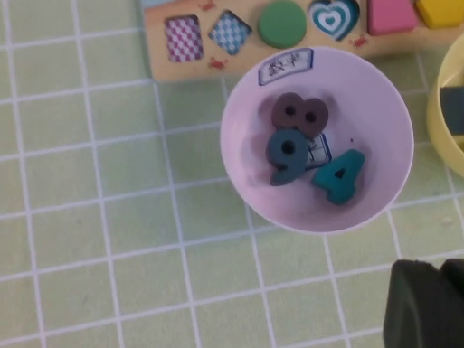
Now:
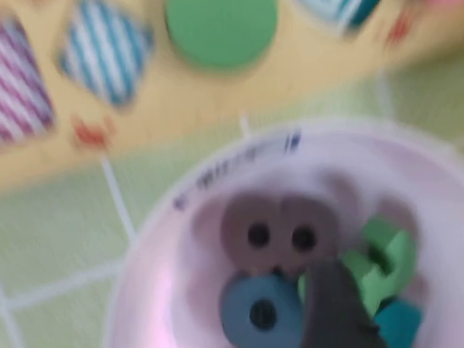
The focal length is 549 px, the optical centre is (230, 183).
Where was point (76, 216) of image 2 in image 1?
[205, 95]
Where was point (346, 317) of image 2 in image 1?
on the gripper
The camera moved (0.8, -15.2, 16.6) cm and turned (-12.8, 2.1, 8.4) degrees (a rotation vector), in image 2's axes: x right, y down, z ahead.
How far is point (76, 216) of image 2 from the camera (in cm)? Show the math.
In image 1: (205, 95)
Lens distortion: small
Without the rotation = (205, 95) rotated by (12.8, -2.1, -8.4) degrees = (160, -31)
Shift in y = -31 - 216 = -247 px
Pixels from centre = -31 - 183 = -214 px
Depth = (focal length · move down - pixels from centre · move ahead) / shift = (549 · (-15.2) - (-214) · 16.6) / (-247) = (-8344.8 - (-3552.4)) / (-247) = -4792.4 / (-247) = 19.4 cm
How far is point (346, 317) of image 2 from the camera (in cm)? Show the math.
In image 1: it moves with the camera, so can't triangulate
Depth ≈ 8.6 cm
